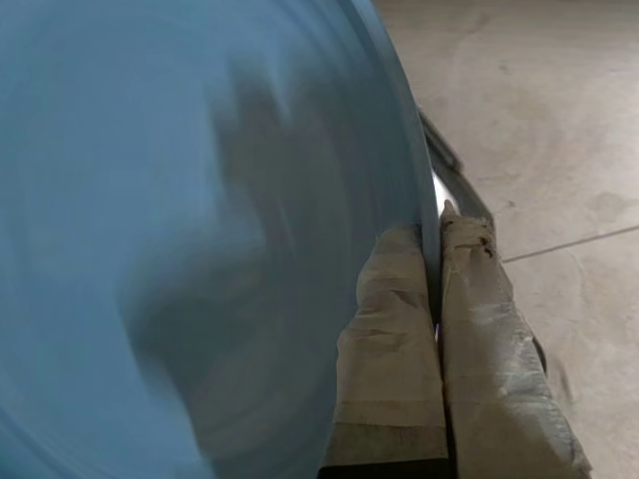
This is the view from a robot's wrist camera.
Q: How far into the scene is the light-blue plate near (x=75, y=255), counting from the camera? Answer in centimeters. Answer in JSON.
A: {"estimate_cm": 19.1}
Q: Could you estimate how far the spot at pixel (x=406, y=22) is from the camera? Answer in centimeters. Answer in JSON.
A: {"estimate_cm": 61.5}
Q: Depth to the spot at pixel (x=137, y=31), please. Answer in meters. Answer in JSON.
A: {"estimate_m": 0.168}
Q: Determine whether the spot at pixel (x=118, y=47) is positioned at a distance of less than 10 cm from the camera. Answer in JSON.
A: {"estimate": false}
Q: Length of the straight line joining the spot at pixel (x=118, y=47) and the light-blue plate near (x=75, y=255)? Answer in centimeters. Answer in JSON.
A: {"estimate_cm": 6.5}
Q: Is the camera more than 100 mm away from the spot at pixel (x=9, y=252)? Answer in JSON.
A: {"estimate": true}
